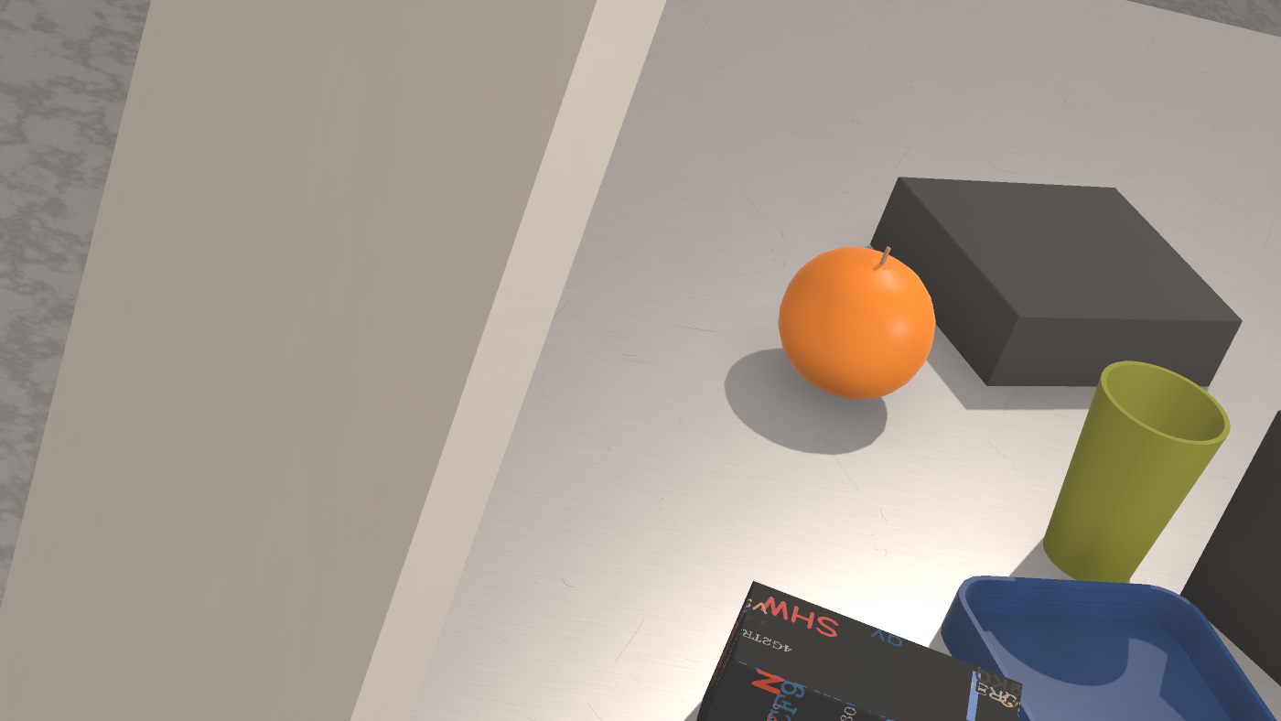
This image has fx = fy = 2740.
**Question:** Checking: how far is the spot at pixel (1107, 453) from my camera right now?
A) 4.5 ft B) 7.5 ft C) 2.7 ft
**Answer:** A) 4.5 ft

**Question:** Camera distance of the spot at pixel (817, 132)?
A) 5.7 ft B) 10.7 ft
**Answer:** A) 5.7 ft

**Question:** How much distance lies between the cup seen at (1131, 469) and the box seen at (1053, 282), point to point?
A) 0.4 ft B) 0.7 ft
**Answer:** B) 0.7 ft

**Question:** Out of the cup seen at (1131, 469) and the box seen at (1053, 282), which one is the farther away?
A) the box B) the cup
**Answer:** A) the box

**Question:** How far does the spot at pixel (1253, 608) lie from the point of view of this shot?
A) 4.5 ft B) 2.8 ft
**Answer:** A) 4.5 ft

**Question:** How far is the spot at pixel (161, 605) to the spot at pixel (817, 132)?
A) 1.1 ft B) 2.9 ft C) 1.8 ft
**Answer:** C) 1.8 ft

**Question:** distance from camera to the spot at pixel (1202, 460)?
A) 0.8 ft B) 2.5 ft C) 4.5 ft D) 1.4 ft
**Answer:** C) 4.5 ft

**Question:** Give me the direct distance from the spot at pixel (893, 572) to the spot at pixel (1107, 453).
A) 0.8 ft B) 0.4 ft C) 0.6 ft
**Answer:** B) 0.4 ft

